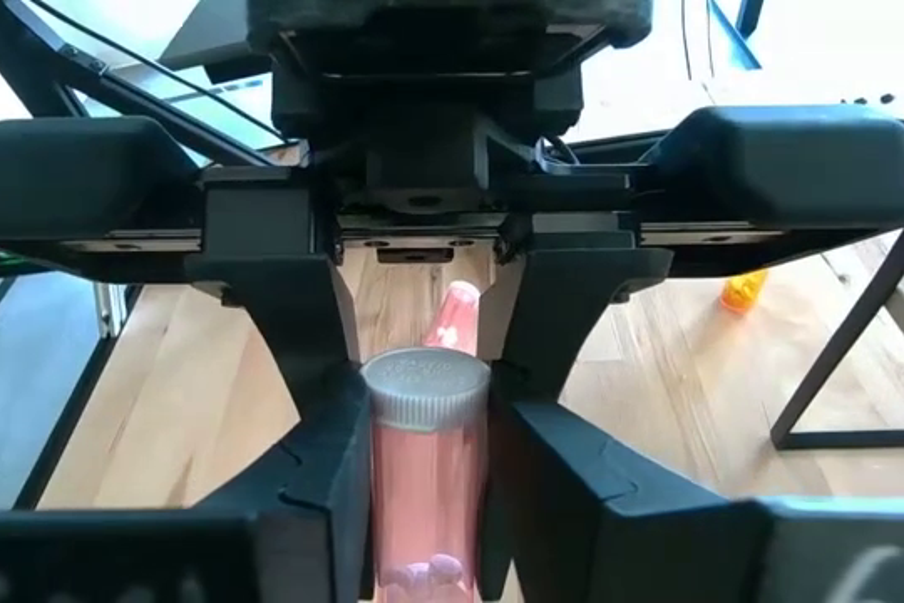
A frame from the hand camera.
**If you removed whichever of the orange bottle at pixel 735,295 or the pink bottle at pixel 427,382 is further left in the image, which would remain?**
the orange bottle

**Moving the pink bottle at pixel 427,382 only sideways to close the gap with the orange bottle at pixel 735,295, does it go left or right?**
right

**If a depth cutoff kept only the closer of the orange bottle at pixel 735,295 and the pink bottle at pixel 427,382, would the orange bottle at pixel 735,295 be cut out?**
yes

